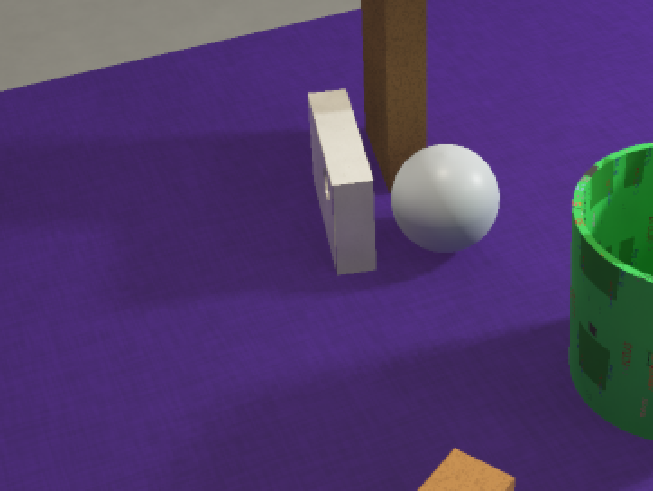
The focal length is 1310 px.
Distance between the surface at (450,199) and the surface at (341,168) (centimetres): 6.7 centimetres
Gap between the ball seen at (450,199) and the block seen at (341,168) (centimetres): 1.4 centimetres
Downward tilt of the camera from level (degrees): 39°
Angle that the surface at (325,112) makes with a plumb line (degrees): 89°
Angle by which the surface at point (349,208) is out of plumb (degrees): 0°
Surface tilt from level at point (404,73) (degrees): 90°
